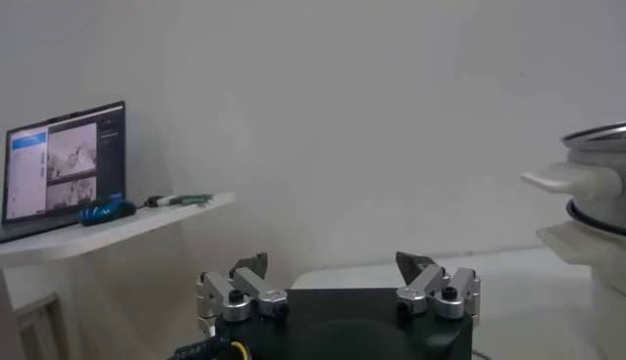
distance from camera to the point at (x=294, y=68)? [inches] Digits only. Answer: 26.8
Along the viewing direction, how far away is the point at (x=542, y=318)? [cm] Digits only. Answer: 39.2
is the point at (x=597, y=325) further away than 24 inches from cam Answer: Nope.
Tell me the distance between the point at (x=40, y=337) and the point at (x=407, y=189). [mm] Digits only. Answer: 1090
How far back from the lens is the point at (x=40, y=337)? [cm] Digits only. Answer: 90.7
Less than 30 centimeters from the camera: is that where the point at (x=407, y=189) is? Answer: Nope.
